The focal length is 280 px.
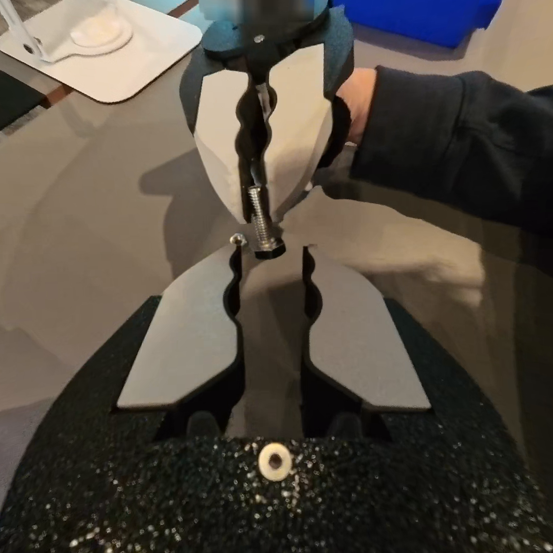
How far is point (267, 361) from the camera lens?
201 millimetres

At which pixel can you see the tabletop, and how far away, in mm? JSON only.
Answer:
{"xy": [46, 222], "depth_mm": 243}

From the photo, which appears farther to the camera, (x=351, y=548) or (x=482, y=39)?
(x=482, y=39)

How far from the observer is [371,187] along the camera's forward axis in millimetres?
262

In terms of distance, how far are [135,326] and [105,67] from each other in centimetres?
38.8

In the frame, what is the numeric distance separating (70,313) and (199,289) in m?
0.18

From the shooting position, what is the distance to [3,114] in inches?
11.59

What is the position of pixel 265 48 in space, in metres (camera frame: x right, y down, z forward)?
(-0.006, -0.120, 0.143)

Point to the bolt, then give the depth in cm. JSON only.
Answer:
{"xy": [261, 218], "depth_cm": 11.5}

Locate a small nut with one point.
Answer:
(237, 240)

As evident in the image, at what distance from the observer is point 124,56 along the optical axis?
0.33 meters

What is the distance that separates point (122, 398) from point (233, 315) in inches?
1.90

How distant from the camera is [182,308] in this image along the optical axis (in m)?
0.09

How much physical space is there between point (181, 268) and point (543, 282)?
28.8 cm

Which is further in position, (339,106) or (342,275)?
(339,106)

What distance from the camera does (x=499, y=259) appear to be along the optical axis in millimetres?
233

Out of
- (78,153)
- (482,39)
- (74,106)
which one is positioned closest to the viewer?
(78,153)

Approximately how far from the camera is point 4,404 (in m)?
0.19

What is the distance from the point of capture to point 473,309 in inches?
8.53

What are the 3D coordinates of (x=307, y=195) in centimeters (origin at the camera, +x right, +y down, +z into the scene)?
(2.8, -7.6, 25.7)
